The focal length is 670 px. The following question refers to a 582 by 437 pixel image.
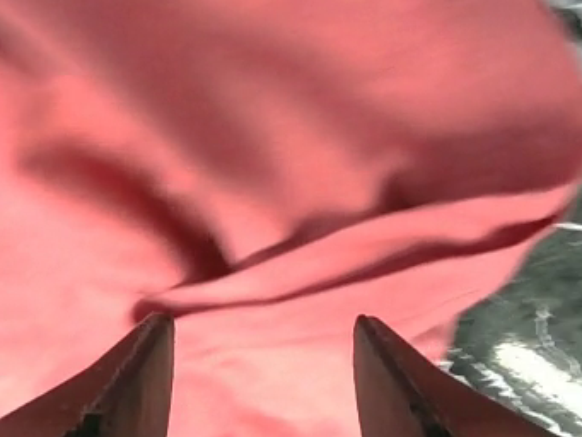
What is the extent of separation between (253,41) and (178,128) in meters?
0.030

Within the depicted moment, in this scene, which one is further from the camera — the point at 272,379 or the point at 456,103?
the point at 272,379

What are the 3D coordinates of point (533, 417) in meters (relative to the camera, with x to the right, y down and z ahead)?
(0.089, 0.073, 0.244)

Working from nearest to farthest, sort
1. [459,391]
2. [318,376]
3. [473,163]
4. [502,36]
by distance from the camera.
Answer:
[459,391]
[502,36]
[473,163]
[318,376]

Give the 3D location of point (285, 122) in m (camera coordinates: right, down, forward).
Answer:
(-0.001, -0.025, 0.177)

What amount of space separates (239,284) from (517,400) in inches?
4.62

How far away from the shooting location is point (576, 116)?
163 mm

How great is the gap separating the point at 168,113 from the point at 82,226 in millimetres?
48

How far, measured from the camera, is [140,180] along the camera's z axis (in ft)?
0.627

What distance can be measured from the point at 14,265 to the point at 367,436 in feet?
0.473

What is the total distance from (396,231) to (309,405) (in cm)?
8.2

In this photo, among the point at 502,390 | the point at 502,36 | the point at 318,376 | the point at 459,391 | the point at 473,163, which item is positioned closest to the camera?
the point at 459,391

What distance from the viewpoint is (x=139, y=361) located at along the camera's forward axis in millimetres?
114

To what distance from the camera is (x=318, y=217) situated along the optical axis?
0.600ft

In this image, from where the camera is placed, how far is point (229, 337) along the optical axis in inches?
8.23

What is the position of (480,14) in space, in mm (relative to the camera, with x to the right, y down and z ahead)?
(43, -46, 154)

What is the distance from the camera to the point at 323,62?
0.168 metres

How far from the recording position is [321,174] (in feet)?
0.590

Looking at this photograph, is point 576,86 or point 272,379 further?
point 272,379

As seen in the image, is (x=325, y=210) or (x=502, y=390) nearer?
(x=325, y=210)

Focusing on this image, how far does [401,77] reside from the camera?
6.66 inches

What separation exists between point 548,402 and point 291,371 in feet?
0.313

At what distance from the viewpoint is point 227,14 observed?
164mm
